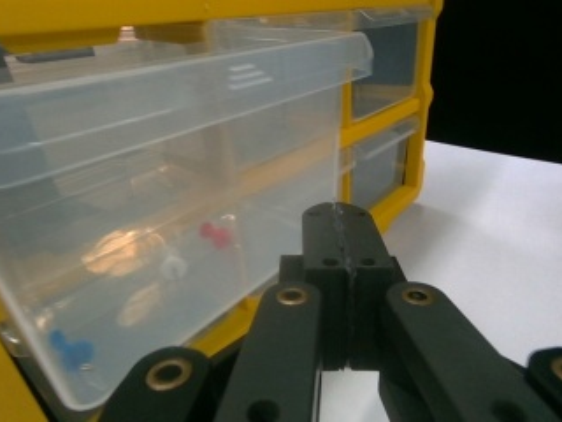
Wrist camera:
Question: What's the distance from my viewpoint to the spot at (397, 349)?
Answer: 0.066 m.

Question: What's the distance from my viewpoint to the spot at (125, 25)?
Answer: 0.148 m.

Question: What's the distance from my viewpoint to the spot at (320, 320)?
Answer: 0.067 m.

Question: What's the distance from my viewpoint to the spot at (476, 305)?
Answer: 0.281 m.

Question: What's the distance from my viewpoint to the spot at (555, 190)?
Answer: 0.430 m.

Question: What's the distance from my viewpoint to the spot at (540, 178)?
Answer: 0.459 m.

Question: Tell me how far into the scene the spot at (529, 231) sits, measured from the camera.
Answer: 0.365 m.

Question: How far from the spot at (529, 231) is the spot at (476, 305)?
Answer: 0.138 m.

